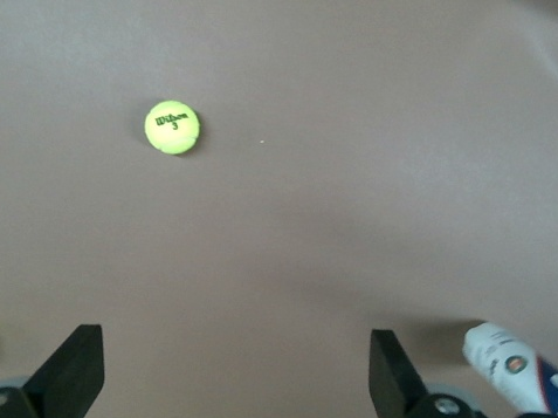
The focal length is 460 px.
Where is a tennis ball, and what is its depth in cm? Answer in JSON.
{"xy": [172, 124], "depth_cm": 57.1}
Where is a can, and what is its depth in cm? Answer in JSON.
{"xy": [536, 388], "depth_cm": 54.5}
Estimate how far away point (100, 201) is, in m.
0.636
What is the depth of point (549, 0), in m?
0.650
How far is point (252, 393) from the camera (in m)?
0.686
